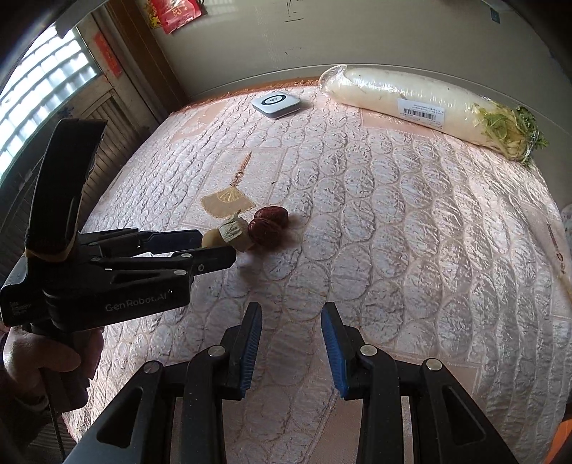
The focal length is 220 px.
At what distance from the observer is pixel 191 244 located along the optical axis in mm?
189

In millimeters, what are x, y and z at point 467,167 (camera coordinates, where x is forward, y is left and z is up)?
(168, -197, 95)

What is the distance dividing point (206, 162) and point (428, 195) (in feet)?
0.917

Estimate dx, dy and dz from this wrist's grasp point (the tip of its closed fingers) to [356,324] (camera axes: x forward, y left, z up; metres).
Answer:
(0.008, -0.045, -0.012)

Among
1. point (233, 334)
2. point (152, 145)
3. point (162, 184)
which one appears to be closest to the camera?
point (233, 334)

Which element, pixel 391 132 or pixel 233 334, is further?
pixel 391 132

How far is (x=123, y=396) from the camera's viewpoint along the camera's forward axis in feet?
0.155

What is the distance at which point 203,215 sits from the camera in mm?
228

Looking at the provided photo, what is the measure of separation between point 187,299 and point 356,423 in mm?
128

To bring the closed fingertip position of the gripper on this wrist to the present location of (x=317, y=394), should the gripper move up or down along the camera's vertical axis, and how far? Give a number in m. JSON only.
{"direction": "down", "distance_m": 0.056}

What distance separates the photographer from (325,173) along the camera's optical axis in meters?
0.212

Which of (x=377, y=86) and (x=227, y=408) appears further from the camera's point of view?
(x=377, y=86)

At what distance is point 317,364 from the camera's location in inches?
5.18

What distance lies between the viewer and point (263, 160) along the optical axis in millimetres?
248

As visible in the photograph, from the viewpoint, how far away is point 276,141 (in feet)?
0.863

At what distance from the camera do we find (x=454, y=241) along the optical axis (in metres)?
0.142

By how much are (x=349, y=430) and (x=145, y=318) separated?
20.6 cm

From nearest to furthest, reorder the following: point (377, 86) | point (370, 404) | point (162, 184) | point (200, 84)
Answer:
point (370, 404) → point (377, 86) → point (162, 184) → point (200, 84)

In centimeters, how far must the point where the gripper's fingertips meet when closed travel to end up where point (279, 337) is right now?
3.0

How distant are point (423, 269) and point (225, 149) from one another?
291mm

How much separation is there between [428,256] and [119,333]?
312mm

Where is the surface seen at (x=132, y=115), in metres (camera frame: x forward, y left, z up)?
(0.479, 0.505, 0.449)

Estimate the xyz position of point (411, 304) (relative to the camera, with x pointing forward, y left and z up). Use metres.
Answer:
(0.133, -0.086, -0.036)

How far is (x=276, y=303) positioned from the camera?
16.1cm

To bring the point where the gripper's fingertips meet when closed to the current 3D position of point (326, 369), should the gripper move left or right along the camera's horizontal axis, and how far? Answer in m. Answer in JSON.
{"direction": "right", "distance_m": 0.025}

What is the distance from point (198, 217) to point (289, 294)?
14.0cm

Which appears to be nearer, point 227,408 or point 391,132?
point 227,408
